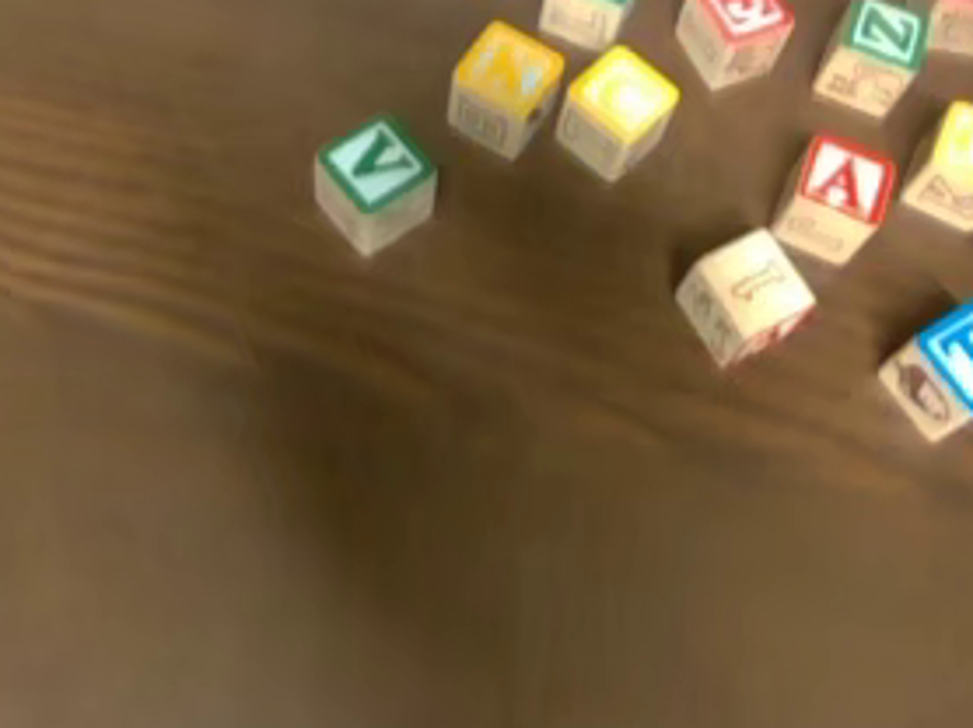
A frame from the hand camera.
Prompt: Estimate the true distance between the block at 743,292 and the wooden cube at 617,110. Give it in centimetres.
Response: Roughly 7.6 centimetres.

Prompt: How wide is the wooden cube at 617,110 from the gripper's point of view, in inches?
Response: Roughly 1.4 inches.

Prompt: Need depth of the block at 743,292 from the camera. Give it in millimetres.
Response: Roughly 364 millimetres.

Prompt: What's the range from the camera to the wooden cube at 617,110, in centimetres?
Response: Roughly 39.1 centimetres.

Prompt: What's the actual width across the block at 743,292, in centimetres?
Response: Roughly 3.7 centimetres.

